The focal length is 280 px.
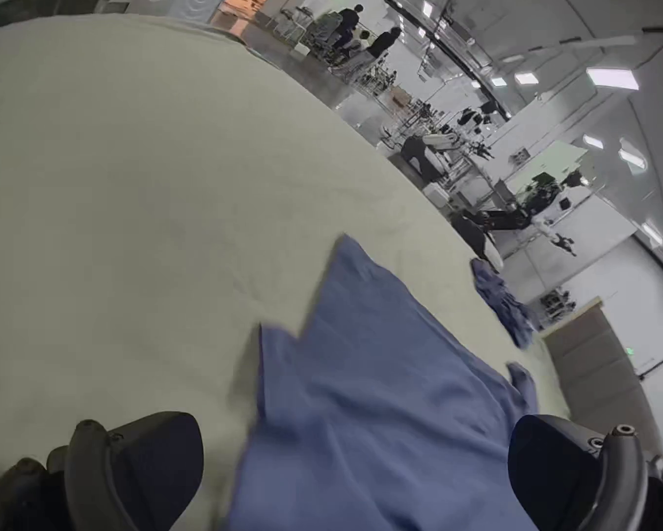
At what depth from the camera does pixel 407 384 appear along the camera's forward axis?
0.913 ft

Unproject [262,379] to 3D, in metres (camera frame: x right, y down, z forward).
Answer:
(-0.049, 0.079, 0.181)

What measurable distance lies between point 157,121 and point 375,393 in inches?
15.04

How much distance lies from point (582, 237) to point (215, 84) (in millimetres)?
3504

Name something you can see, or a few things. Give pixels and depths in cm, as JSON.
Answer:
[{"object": "shirt", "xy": [377, 415], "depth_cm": 22.5}]

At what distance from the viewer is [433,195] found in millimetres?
3246

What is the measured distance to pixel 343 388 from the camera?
0.726 ft

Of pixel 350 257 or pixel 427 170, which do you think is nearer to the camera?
pixel 350 257

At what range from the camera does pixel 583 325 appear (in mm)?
927

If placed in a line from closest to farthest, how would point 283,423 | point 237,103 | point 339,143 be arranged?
point 283,423, point 237,103, point 339,143

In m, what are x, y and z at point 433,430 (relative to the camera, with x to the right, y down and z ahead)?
(0.108, 0.179, 0.254)

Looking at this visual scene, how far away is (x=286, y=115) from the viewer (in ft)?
1.791

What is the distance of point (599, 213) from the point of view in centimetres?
218.3

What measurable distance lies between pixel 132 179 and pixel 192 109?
0.630 ft

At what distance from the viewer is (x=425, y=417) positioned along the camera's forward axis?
25.9 centimetres

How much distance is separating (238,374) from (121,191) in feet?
0.575

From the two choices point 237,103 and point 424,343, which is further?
point 237,103

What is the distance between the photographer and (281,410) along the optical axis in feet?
0.568
